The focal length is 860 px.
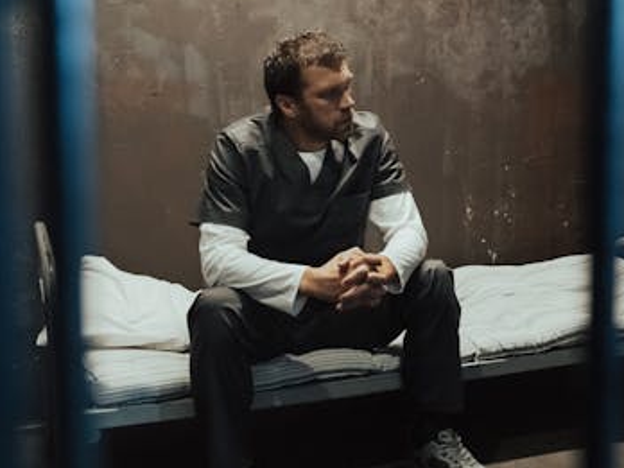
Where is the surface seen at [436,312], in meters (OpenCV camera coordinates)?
(0.31, 0.19, 2.11)

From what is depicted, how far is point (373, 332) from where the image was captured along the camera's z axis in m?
2.21

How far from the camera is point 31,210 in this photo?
0.33 metres

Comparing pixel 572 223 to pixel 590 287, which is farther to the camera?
pixel 572 223

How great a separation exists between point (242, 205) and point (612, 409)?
170 cm

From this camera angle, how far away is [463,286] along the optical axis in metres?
2.92

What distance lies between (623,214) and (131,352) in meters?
1.87

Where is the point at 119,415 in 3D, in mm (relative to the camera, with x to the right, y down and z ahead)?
(-428, 402, 1966)

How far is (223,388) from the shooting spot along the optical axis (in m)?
1.92

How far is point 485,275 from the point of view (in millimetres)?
3012

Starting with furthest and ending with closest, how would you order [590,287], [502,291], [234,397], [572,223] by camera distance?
[572,223] → [502,291] → [234,397] → [590,287]

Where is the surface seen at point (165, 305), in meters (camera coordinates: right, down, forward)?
(-0.41, 0.20, 2.47)

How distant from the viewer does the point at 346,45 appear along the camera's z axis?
298 centimetres

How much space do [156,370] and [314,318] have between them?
1.29ft

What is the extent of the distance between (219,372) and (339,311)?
1.17 feet

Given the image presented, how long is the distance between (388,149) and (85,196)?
1.98 meters

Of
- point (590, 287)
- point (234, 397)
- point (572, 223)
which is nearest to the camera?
point (590, 287)

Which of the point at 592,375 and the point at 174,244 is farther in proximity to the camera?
the point at 174,244

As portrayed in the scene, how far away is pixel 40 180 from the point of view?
0.32 meters

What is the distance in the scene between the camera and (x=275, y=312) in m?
2.09

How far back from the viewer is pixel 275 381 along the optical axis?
6.66 ft

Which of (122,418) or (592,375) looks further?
(122,418)

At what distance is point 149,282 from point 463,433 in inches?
41.5
